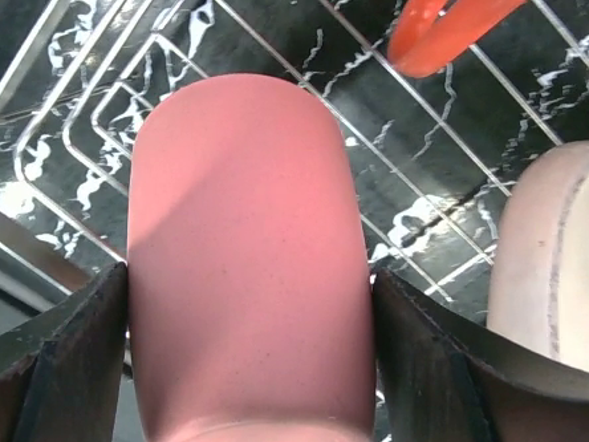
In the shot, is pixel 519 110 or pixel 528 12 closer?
pixel 528 12

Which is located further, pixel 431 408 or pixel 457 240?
pixel 457 240

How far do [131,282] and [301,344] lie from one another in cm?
4.6

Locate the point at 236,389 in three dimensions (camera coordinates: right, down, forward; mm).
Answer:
(-12, 36, 110)

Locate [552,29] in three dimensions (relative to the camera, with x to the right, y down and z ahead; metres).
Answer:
(0.119, -0.088, 0.244)

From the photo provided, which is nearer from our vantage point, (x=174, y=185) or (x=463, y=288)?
(x=174, y=185)

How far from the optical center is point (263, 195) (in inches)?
4.97

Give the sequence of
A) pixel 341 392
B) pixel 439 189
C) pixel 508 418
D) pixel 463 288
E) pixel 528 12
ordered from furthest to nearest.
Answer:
pixel 463 288 > pixel 439 189 > pixel 528 12 > pixel 341 392 > pixel 508 418

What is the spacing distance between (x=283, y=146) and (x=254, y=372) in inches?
2.23

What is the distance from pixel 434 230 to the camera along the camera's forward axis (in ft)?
0.986

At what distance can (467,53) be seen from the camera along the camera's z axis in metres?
0.251

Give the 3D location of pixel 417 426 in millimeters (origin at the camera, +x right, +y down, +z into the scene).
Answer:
(25, 42, 108)

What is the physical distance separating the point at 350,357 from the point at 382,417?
28.2cm

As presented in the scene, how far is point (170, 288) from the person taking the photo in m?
0.121

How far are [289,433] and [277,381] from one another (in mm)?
12

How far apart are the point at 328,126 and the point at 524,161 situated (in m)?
0.169

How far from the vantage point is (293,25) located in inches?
9.79

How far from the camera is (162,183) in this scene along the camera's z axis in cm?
13.3

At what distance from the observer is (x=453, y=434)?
8.9 centimetres

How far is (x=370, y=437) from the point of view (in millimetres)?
124

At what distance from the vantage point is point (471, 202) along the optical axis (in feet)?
0.953

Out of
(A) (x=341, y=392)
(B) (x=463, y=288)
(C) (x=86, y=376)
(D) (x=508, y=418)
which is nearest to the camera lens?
(D) (x=508, y=418)

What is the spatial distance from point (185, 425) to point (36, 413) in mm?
43
